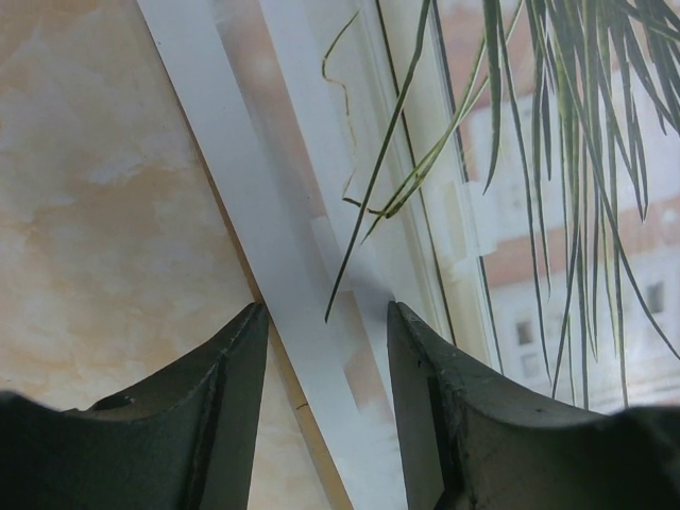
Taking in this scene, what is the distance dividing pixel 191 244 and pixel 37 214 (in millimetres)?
48

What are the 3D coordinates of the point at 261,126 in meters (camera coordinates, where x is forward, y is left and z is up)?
(0.129, 0.022, 0.036)

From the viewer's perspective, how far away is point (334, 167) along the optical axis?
0.437ft

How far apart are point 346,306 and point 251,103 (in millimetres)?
70

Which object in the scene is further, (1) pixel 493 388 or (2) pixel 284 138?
(2) pixel 284 138

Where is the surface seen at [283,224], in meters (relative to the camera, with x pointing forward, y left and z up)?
(0.141, 0.018, 0.009)

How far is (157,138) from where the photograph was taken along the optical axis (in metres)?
0.13

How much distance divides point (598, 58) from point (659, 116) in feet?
0.08

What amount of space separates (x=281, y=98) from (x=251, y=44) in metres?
0.01

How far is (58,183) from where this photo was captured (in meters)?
0.14

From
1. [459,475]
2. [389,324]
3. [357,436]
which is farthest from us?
[357,436]

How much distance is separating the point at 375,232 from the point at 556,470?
100mm

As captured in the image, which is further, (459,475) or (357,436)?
(357,436)

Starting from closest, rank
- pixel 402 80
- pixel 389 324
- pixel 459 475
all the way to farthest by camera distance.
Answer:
pixel 459 475 < pixel 402 80 < pixel 389 324

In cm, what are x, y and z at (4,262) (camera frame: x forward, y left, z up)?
(14.7, 11.0, -0.3)

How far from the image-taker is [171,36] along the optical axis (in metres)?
0.12

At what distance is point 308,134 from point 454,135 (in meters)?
0.04

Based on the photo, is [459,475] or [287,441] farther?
[287,441]

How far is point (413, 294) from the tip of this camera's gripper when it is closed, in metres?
0.03

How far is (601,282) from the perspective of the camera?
5.86 inches

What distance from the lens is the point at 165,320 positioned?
15.7cm

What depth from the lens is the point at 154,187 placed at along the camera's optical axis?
13.6 centimetres

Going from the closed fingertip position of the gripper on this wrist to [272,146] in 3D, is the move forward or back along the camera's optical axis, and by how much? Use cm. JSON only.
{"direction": "back", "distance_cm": 1.8}

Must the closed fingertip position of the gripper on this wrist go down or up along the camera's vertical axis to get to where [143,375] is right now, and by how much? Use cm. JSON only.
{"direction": "down", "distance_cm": 2.5}

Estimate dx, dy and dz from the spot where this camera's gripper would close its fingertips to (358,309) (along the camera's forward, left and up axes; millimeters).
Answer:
(4, -10, 1)

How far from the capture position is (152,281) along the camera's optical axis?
0.15 meters

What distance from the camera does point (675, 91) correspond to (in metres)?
0.12
